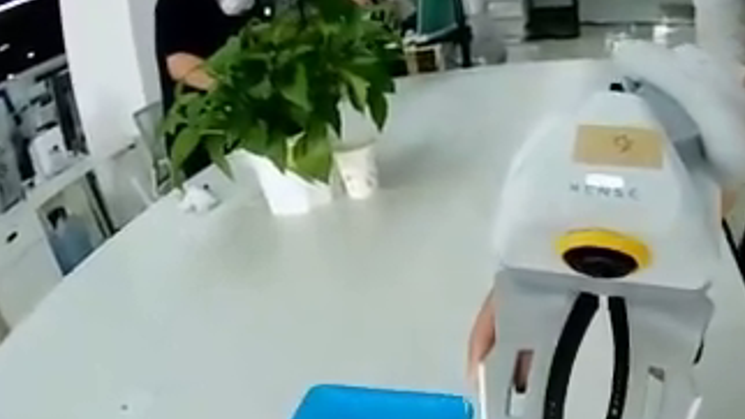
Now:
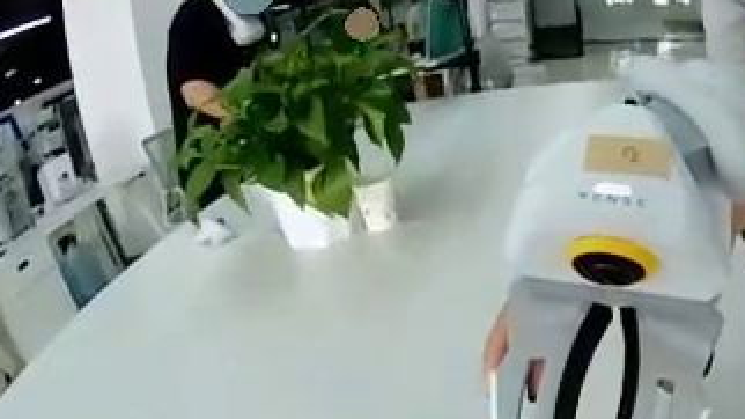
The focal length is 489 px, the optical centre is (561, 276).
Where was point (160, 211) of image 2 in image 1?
[149, 182]
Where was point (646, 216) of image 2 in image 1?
moved
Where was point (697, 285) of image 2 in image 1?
moved
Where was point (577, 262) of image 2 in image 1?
moved
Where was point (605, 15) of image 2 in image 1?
out of view
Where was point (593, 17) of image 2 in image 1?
out of view
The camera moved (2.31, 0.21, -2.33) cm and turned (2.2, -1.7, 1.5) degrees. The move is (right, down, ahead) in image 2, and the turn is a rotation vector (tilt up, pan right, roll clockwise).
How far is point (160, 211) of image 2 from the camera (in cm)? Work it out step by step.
Match in image 1: (149, 182)
Lens distortion: too large to triangulate
Depth by eye ~ 208.9 cm
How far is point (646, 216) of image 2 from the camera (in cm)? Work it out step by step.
Match in image 1: it moved, so can't triangulate
Depth by eye ~ 13.4 cm
